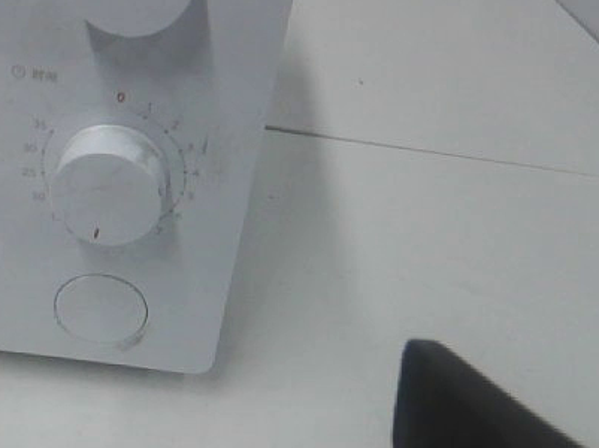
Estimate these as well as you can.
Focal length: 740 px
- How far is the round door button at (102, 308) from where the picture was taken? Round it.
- Approximately 11 inches
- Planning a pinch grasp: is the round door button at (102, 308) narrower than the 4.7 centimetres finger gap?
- Yes
